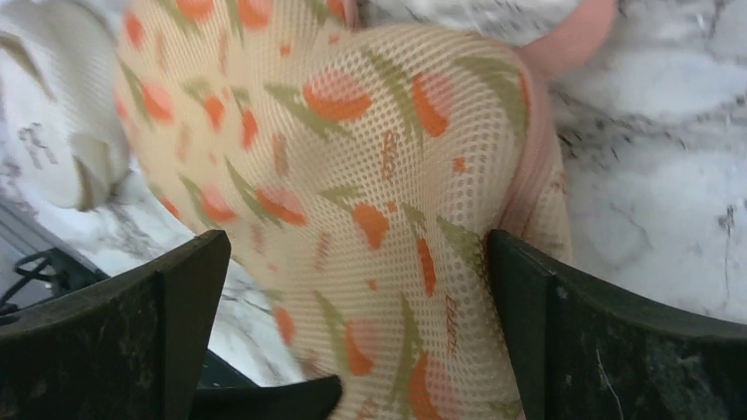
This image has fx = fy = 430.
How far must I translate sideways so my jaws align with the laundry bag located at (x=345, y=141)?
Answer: 0.4 cm to the left
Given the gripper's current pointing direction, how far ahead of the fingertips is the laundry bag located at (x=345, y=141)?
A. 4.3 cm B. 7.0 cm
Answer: A
